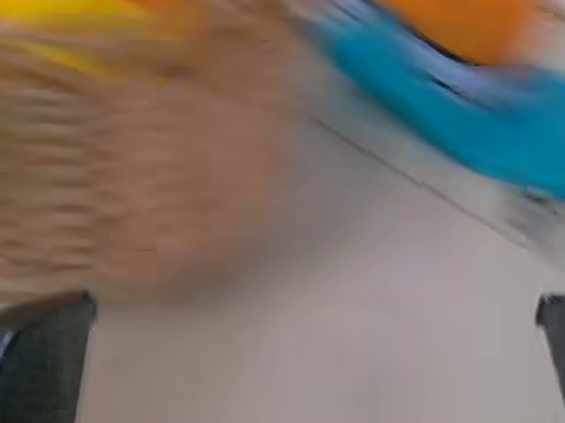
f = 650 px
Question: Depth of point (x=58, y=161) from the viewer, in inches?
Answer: Somewhere near 6 inches.

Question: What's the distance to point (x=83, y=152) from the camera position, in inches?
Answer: Approximately 6 inches.

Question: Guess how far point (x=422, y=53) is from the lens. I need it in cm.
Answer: It's 37 centimeters away.

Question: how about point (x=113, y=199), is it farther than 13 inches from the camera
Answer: no

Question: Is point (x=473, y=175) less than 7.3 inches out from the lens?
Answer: no

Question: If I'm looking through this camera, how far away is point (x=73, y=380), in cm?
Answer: Its depth is about 9 centimeters.

